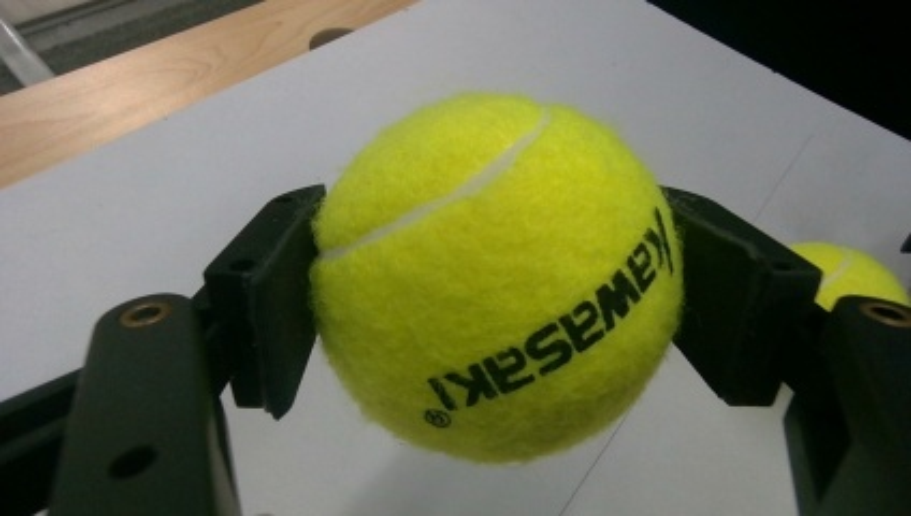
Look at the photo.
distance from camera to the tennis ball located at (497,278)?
7.3 cm
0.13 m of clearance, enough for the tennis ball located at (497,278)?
yes
